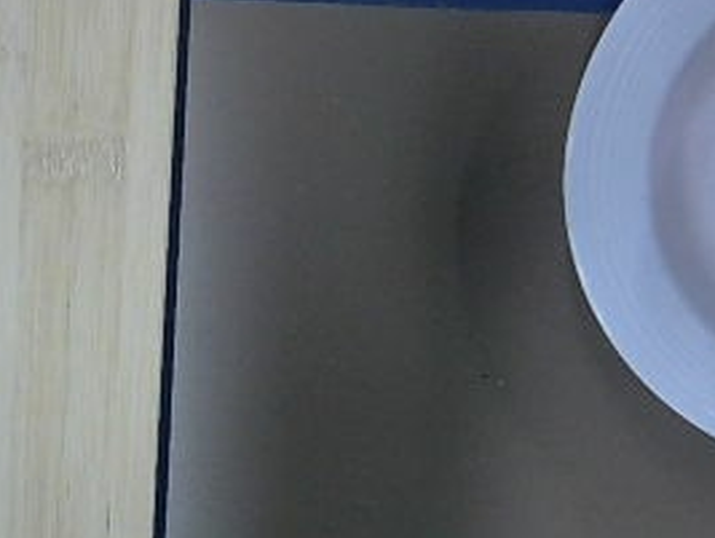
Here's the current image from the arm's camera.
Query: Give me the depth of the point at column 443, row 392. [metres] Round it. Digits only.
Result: 0.49
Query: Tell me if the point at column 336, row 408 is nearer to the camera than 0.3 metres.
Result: No
